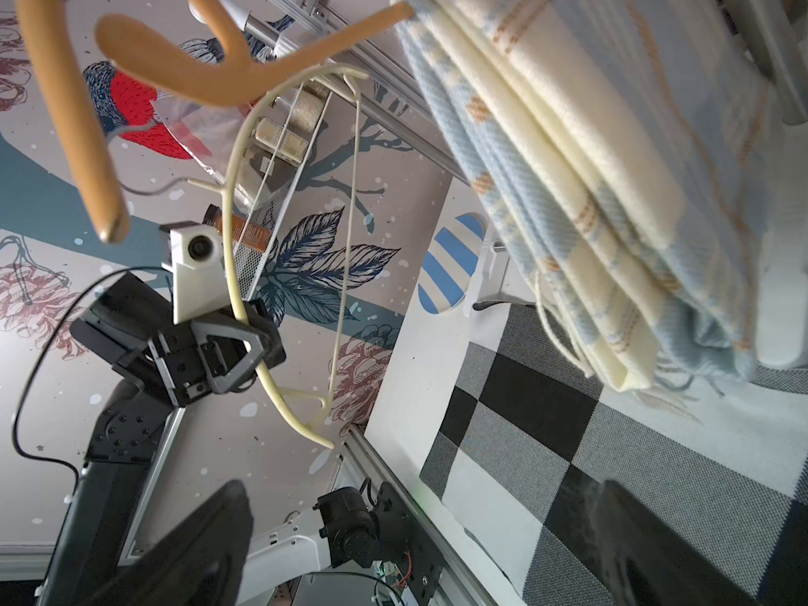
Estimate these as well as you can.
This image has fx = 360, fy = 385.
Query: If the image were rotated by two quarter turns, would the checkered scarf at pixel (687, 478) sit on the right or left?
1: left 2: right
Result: 1: left
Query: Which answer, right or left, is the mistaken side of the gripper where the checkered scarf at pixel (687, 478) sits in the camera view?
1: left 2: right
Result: 1: left
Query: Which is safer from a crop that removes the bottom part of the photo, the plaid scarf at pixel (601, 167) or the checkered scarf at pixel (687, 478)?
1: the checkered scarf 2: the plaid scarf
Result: 2: the plaid scarf
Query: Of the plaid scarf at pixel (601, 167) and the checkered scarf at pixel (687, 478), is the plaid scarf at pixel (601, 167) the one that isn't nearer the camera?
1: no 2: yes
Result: 1: no
